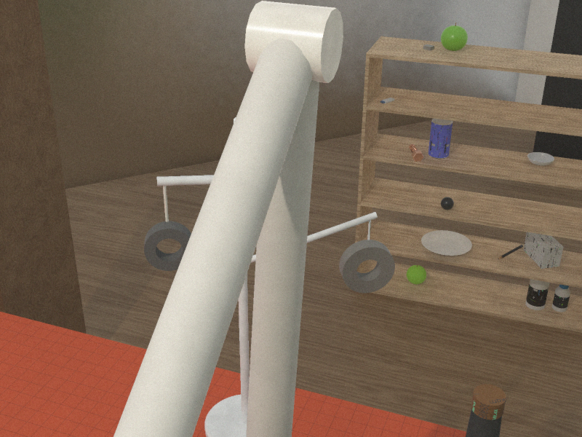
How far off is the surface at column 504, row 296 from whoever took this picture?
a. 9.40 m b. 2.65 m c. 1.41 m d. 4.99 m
b
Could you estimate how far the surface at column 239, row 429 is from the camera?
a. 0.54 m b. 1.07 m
b
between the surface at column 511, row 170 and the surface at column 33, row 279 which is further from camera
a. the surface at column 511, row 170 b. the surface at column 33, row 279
a
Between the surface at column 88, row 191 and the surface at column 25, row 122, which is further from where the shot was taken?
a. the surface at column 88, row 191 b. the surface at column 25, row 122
a
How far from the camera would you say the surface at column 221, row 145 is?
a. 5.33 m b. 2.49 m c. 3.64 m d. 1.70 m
c
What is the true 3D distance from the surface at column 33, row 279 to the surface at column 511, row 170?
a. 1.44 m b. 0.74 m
a
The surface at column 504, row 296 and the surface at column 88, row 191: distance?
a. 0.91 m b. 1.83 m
b
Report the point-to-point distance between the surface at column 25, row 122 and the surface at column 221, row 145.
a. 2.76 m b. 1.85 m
b
